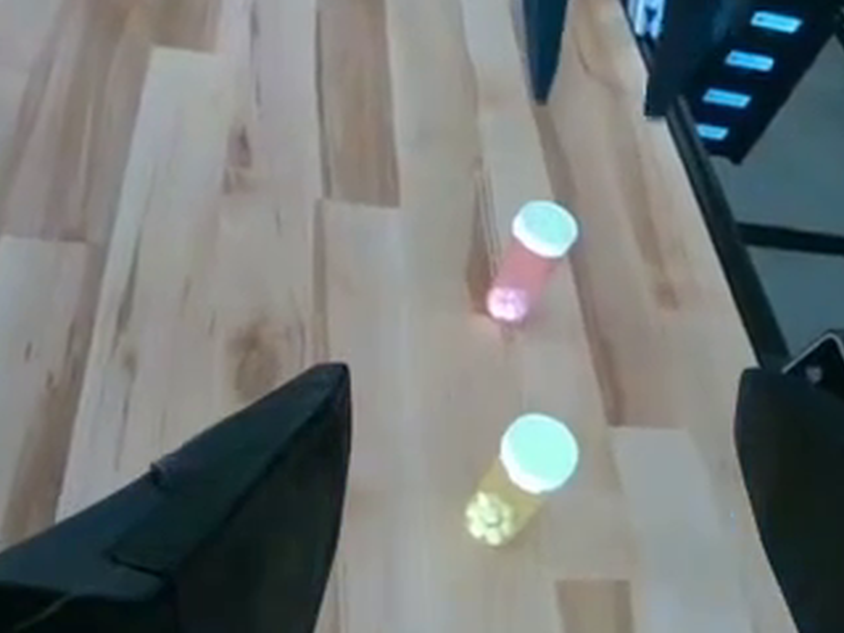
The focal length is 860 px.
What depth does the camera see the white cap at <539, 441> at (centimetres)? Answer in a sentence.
The distance from the camera to the white cap at <539, 441> is 29.9 cm.
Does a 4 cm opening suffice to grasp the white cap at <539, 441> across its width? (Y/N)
Y
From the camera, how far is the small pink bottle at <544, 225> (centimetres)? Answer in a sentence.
Seen from the camera, the small pink bottle at <544, 225> lies at a depth of 37.1 cm.
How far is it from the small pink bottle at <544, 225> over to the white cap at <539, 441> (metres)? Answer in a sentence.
Measured point to point, the small pink bottle at <544, 225> and the white cap at <539, 441> are 0.106 m apart.
